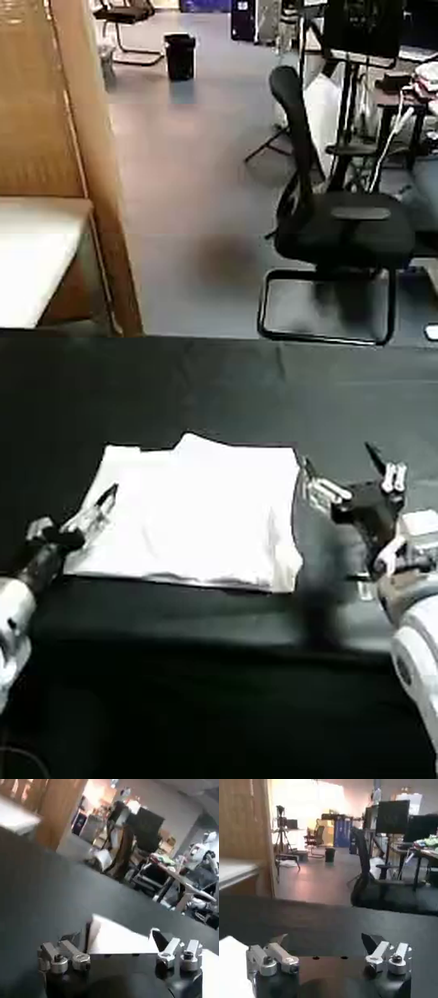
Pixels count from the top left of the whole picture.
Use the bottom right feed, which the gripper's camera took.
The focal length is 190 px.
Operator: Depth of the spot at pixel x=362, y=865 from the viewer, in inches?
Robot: 62in
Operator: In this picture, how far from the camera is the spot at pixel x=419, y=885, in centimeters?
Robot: 350cm
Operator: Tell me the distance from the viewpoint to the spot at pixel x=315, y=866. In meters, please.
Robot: 4.83m
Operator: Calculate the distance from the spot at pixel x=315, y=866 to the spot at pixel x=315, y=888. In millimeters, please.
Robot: 1529mm
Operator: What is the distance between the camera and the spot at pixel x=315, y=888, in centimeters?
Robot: 340cm
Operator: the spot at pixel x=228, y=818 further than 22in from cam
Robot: Yes
